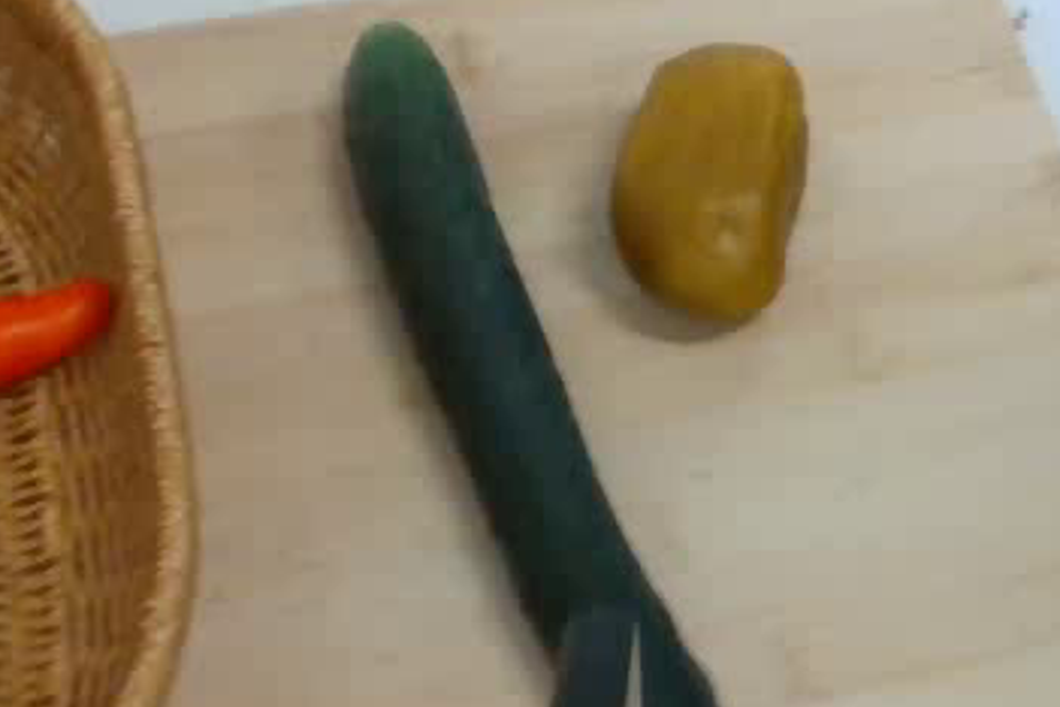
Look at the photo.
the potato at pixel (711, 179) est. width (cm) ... 5.8
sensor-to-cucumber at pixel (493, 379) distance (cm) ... 52.1
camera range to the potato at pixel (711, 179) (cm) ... 54.2
